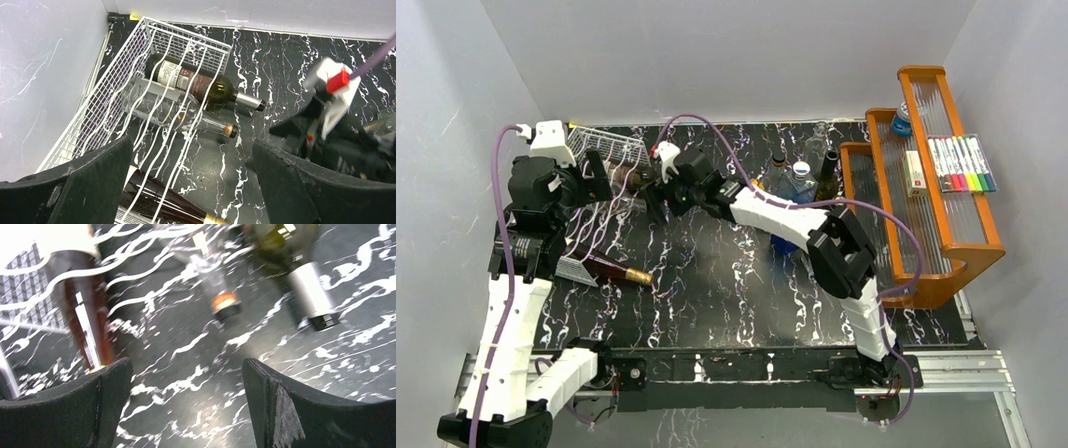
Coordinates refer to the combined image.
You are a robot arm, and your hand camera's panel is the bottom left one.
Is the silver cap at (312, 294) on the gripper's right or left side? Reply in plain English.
To center on the silver cap at (312, 294), the arm must translate right.

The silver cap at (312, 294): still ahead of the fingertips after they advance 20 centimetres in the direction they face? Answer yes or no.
no

